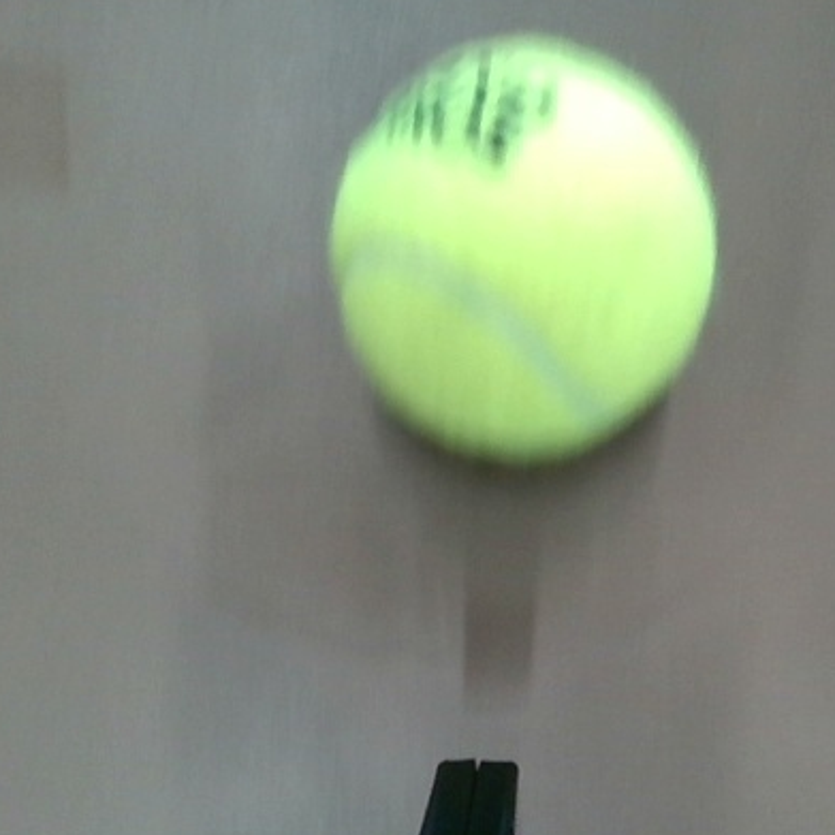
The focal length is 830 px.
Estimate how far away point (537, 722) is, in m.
0.182
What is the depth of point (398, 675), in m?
0.177
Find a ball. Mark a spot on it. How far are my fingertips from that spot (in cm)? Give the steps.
Where the fingertips would meet: pixel (477, 811), depth ≈ 16.4 cm
Ball: pixel (526, 242), depth ≈ 12.6 cm
Forward = object depth - fingertip depth = 12.6 - 16.4 = -3.8 cm
Right of the fingertips ≈ 1.0 cm
Down from the fingertips ≈ -10.1 cm
Distance = √(forward² + right² + down²) = √((-3.8)² + 1.0² + (-10.1)²) = 10.8 cm
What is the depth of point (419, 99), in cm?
13.2
